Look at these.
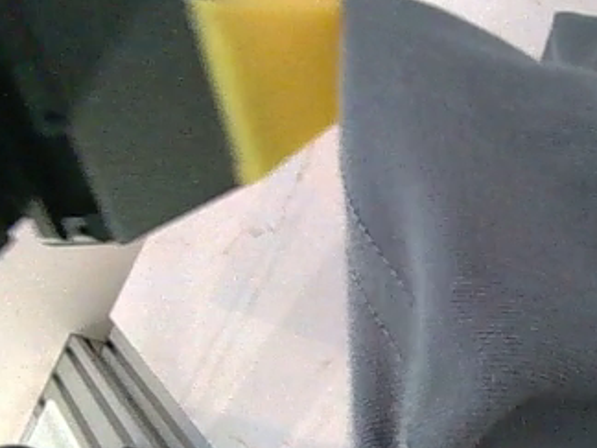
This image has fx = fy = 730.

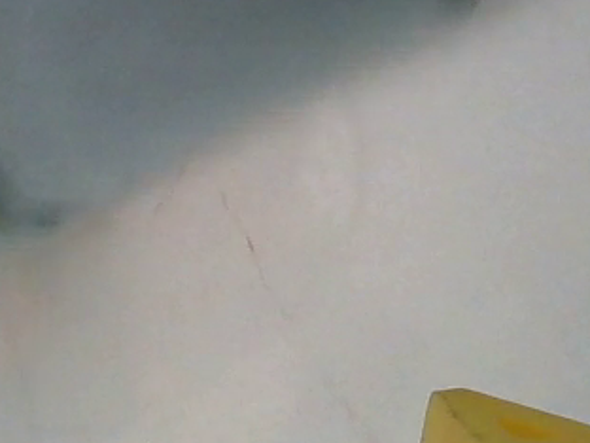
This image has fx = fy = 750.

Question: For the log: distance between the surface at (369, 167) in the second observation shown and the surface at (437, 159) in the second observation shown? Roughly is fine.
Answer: ~2 cm

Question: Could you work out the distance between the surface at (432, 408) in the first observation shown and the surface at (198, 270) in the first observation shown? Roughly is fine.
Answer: ~52 cm

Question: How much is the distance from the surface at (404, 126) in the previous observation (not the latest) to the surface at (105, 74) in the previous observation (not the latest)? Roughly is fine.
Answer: ~6 cm

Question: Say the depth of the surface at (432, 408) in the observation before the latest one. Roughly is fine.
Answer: ~9 cm

